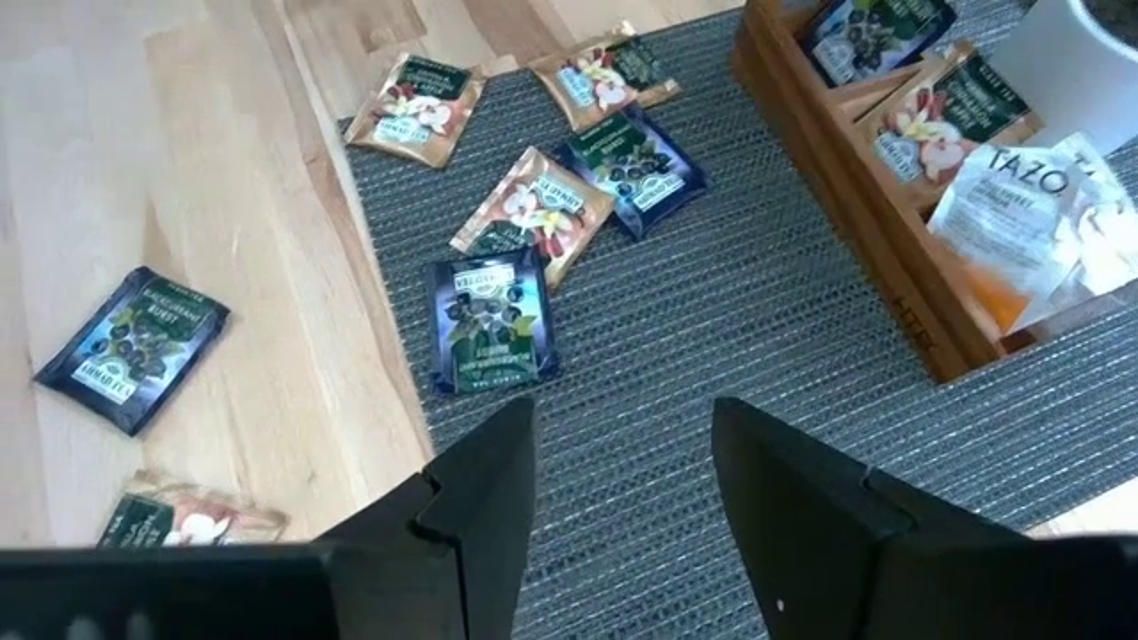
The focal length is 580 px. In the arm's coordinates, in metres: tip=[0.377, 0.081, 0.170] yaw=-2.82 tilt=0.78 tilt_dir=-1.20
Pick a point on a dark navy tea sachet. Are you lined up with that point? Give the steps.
Dark navy tea sachet: at (623, 153)
Spot straight below the gripper: (619, 513)
Offset right in the image ~ 0.007 m
Offset up in the image ~ 0.204 m
Image right, in the arm's axes = (cos(yaw), sin(yaw)) = (cos(-2.82), sin(-2.82)) = (-0.949, -0.316)
Image up, in the arm's axes = (-sin(yaw), cos(yaw)) = (0.316, -0.949)
Move = offset right * image right + offset up * image up = 0.007 * (-0.949, -0.316) + 0.204 * (0.316, -0.949) = (0.058, -0.196) m
New position = tip + move = (0.377, 0.081) + (0.058, -0.196) = (0.435, -0.115) m
Length of the move = sqrt(0.058**2 + (-0.196)**2) = 0.204 m
Lined up (within 0.02 m)? 0.204 >= 0.02, so no
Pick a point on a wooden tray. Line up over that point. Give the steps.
Wooden tray: at (811, 112)
Spot straight below the gripper: (619, 513)
Offset right in the image ~ 0.112 m
Offset up in the image ~ 0.209 m
Image right, in the arm's axes = (cos(yaw), sin(yaw)) = (cos(-2.82), sin(-2.82)) = (-0.949, -0.316)
Image up, in the arm's axes = (-sin(yaw), cos(yaw)) = (0.316, -0.949)
Move = offset right * image right + offset up * image up = 0.112 * (-0.949, -0.316) + 0.209 * (0.316, -0.949) = (-0.040, -0.234) m
New position = tip + move = (0.377, 0.081) + (-0.040, -0.234) = (0.337, -0.153) m
Length of the move = sqrt((-0.040)**2 + (-0.234)**2) = 0.237 m
Lined up to begin with (within 0.02 m)? 0.237 >= 0.02, so no
